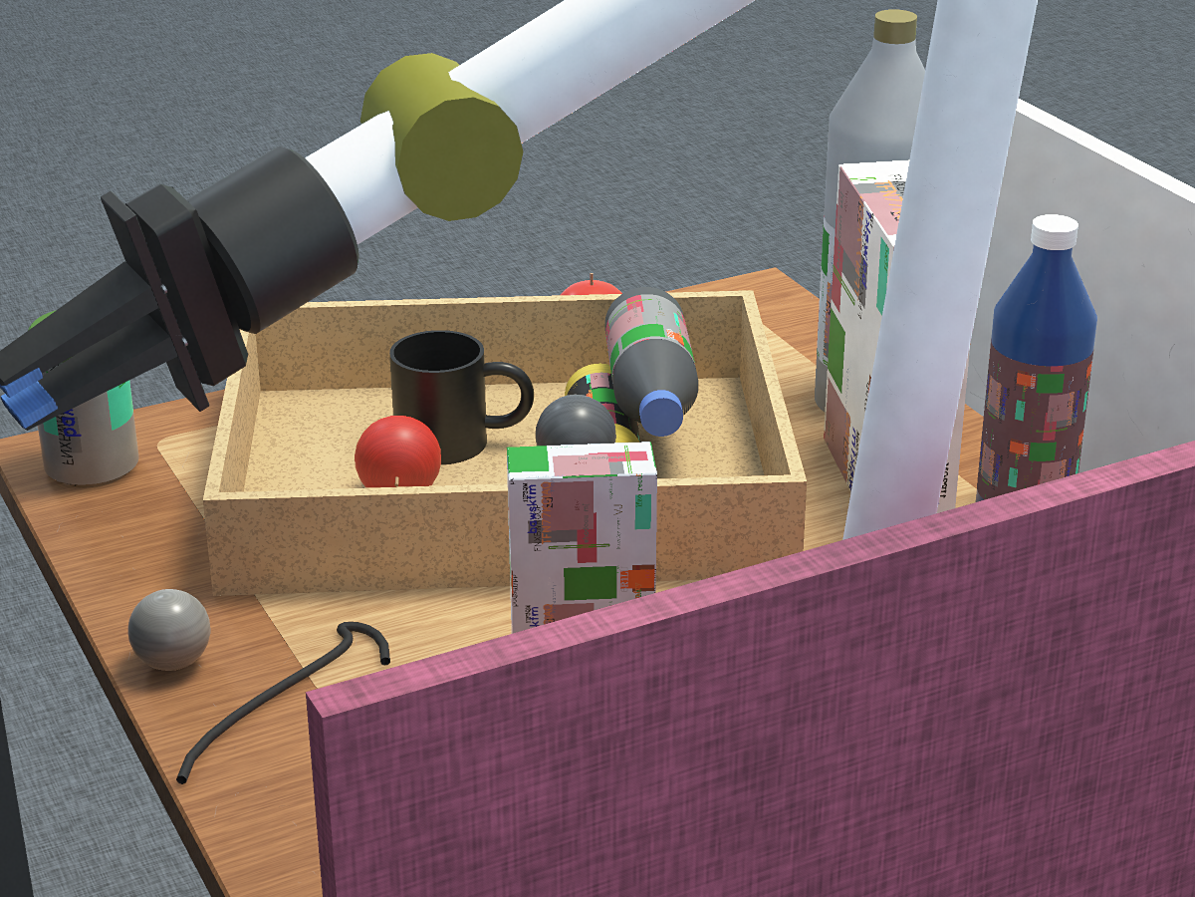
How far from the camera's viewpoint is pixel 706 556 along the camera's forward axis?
1.466 meters

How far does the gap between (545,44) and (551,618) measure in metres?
0.396

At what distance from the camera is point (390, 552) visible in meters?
1.450

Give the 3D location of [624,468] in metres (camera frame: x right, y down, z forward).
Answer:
(0.016, 0.012, 1.236)

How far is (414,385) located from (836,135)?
1.173 ft

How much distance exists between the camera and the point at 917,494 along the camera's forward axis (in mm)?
1137

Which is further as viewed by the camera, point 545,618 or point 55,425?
point 55,425

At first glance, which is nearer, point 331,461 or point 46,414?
point 46,414

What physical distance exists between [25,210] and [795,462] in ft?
9.403

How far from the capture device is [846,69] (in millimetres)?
4698

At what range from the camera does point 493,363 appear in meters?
1.601

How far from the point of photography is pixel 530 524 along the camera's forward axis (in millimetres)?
1242

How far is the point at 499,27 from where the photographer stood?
194.97 inches

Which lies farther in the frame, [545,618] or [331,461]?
[331,461]

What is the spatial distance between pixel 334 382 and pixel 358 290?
2030mm

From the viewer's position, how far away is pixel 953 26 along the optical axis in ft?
3.375

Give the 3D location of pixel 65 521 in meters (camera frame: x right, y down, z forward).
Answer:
(-0.381, 0.052, 1.545)

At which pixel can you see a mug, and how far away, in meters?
(451,390), 1.579 meters
